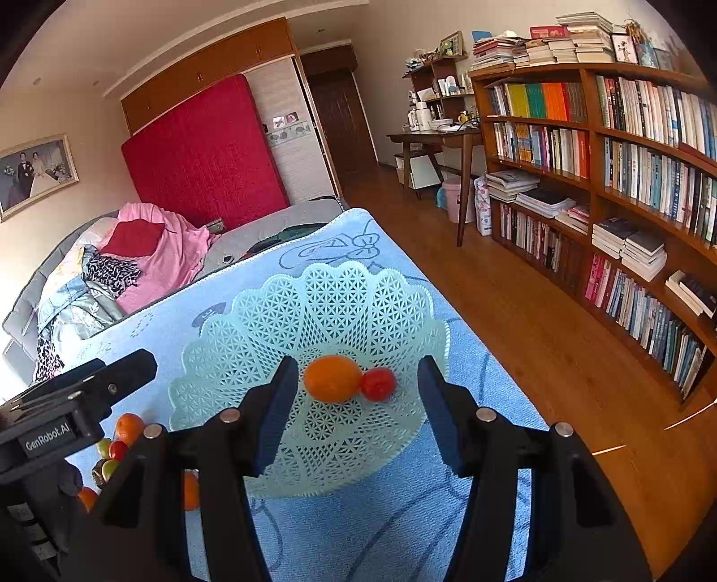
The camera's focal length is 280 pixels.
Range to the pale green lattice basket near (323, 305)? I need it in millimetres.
271 mm.
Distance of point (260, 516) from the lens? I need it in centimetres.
13.4 cm.
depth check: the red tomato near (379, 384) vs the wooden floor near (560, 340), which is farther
The wooden floor.
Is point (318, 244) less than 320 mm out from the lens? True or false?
False.
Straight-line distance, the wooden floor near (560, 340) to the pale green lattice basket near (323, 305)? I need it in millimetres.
1128 mm.
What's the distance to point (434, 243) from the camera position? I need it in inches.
72.8 in.
